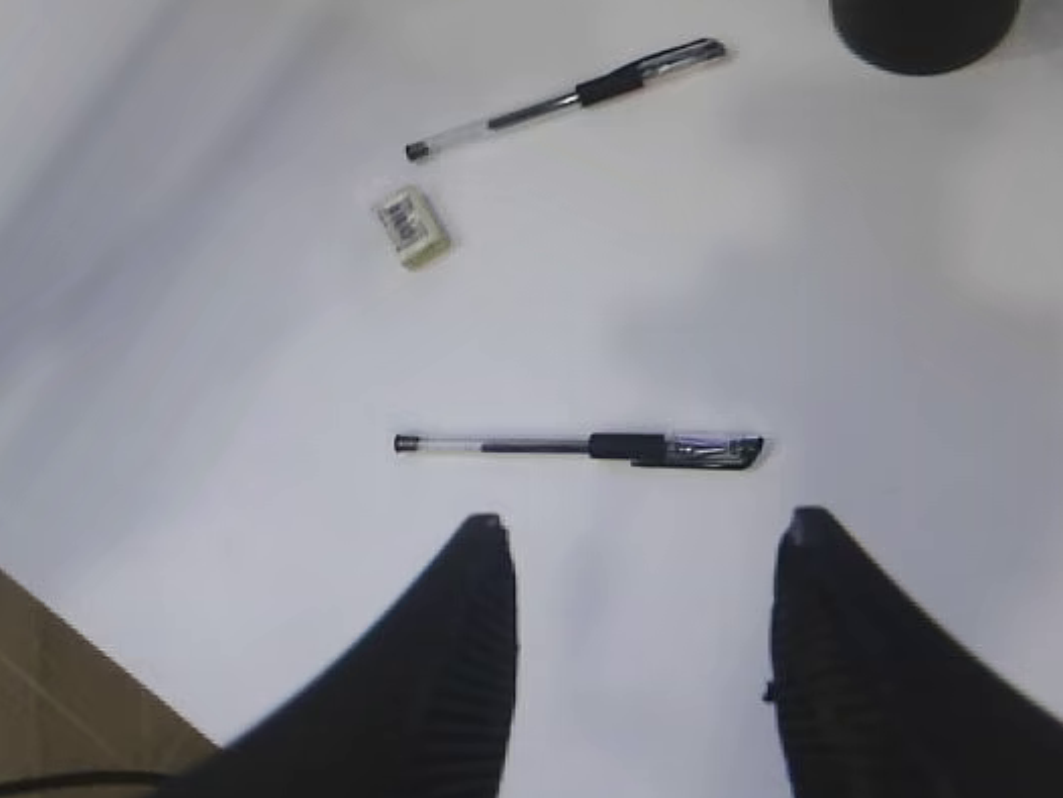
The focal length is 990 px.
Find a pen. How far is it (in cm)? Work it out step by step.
Location: (635, 75)
Opposite edges: (410, 159), (723, 43)
Size in the image = √((723 - 410)² + (159 - 43)²) = 334 px
True size ≈ 15.0 cm
Distance = focal length · true size / size in the image = 990 · 15.0 / 334 = 44.5 cm
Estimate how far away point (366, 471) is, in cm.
41.5
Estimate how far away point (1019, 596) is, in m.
0.350
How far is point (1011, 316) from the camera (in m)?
0.381
